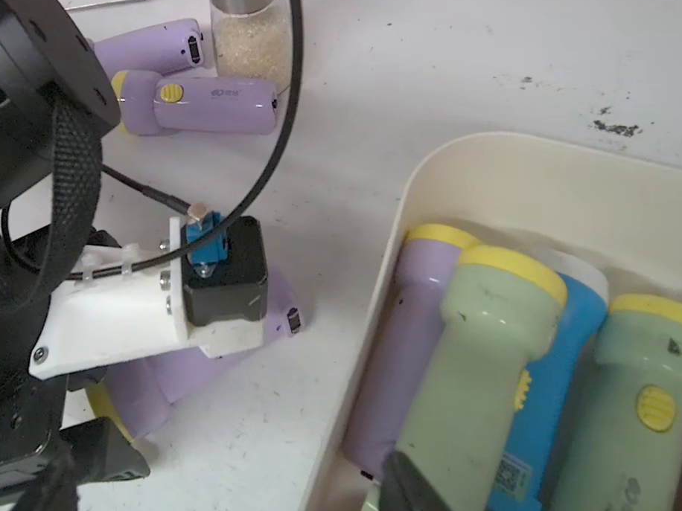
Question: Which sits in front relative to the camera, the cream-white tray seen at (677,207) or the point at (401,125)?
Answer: cream-white tray seen at (677,207)

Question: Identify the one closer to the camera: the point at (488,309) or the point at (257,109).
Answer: point at (488,309)

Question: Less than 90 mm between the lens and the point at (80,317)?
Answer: no

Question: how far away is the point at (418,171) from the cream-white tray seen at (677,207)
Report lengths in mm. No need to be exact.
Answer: 121

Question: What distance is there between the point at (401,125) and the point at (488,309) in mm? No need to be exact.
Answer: 180

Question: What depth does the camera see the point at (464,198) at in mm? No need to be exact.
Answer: 309

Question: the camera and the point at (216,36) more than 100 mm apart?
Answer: yes

